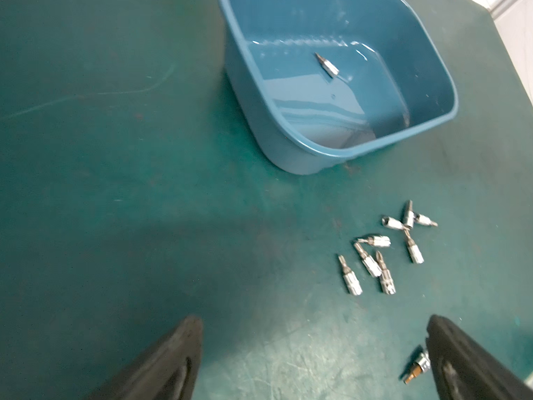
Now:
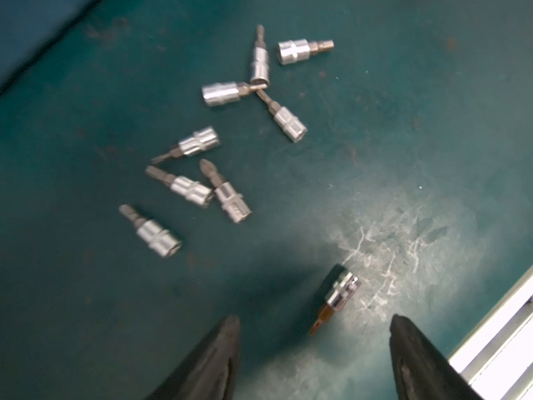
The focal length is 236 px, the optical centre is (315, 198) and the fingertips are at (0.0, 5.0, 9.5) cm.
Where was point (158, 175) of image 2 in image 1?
[359, 249]
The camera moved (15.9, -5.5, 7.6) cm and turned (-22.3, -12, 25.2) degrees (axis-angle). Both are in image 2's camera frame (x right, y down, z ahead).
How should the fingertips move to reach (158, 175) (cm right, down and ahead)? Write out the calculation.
Match in image 1: (359, 249)
Lens distortion: small
Without the rotation = (359, 249) rotated by (22.3, 12, -25.2) degrees = (411, 122)
Disparity in x = 411 - 158 = 253 px
Pixels from centre = 411 - 315 = 96 px
Depth = (focal length · move right - pixels from centre · move ahead) / disparity = (236 · 15.9 - 96 · 7.6) / 253 = (3752.4 - 729.6) / 253 = 3022.8 / 253 = 11.9 cm
Right of the camera = (x - centre x) · depth / focal length = (158 - 315) · 11.9 / 236 = -7.9 cm
Down from the camera = (y - centre y) · depth / focal length = (175 - 198) · 11.9 / 236 = -1.2 cm
Offset = (right, down, depth) - fingertips = (-7.9, -1.2, 11.9) - (0.0, 5.0, 9.5) = (-7.9, -6.2, 2.4) cm
Between the fingers? no
